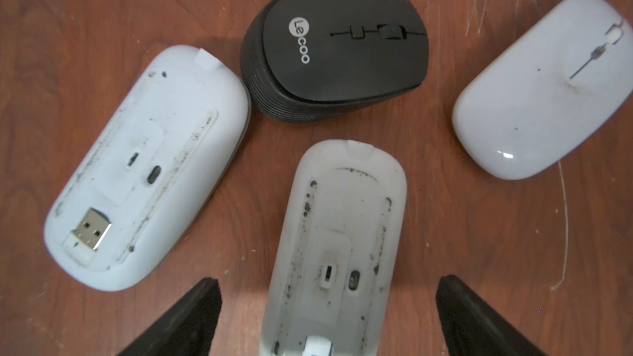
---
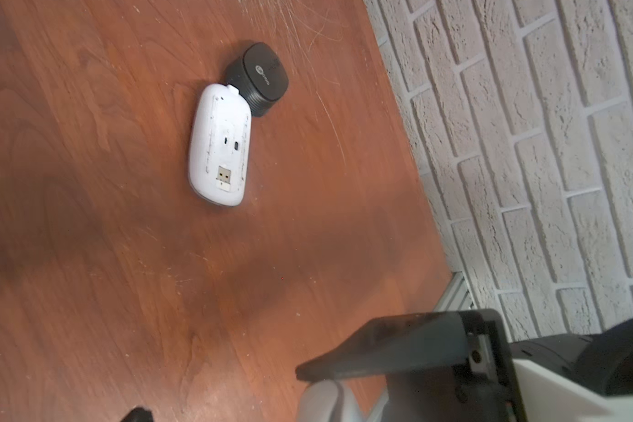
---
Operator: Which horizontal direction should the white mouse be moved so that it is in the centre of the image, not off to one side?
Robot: right
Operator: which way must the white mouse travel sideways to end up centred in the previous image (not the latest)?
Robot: left
